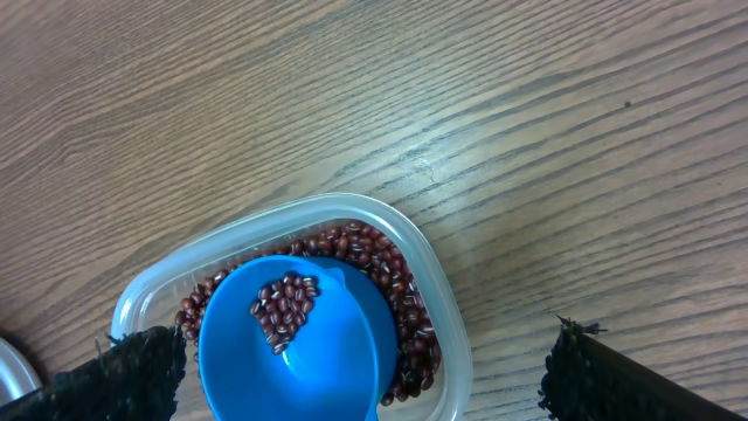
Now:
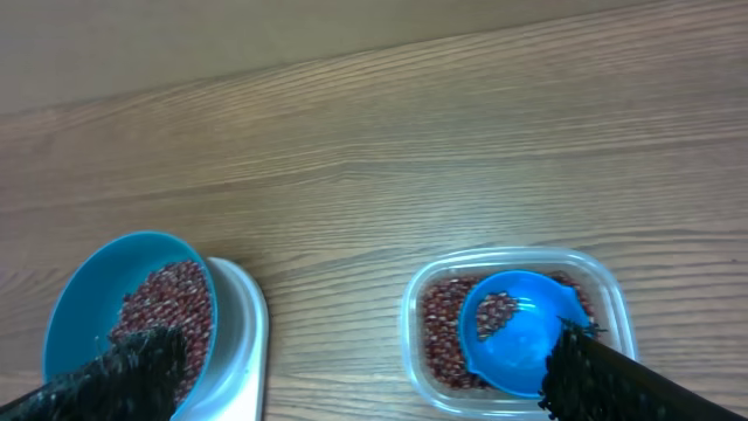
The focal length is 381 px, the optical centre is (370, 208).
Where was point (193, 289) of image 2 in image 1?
out of view
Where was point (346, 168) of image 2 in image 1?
[67, 138]
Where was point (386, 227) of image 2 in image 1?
[143, 209]
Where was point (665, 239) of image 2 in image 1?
[524, 101]
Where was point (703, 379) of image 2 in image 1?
[601, 301]
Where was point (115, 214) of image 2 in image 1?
out of view
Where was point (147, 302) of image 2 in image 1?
out of view
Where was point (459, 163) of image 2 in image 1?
[209, 74]
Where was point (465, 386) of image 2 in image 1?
out of view
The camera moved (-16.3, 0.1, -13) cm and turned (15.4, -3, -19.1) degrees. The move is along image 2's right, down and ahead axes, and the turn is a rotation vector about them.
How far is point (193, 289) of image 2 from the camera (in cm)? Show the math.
Same point in image 1: out of view, so can't triangulate
Depth by eye ≈ 36.0 cm
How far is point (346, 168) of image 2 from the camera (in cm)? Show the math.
Same point in image 1: (67, 138)
Lens distortion: small
Corrected for the turn = (67, 138) rotated by (-15.4, 3, 19.1) degrees = (130, 155)
Parallax in x = 130 − 346 = -216 px
Pixels from centre = 130 − 370 = -240 px
Depth = (focal length × move right − pixels from centre × move ahead) / parallax = (381 × (-16.3) − (-240) × (-13)) / (-216) = (-6210.3 − 3120) / (-216) = -9330.3 / (-216) = 43.2 cm
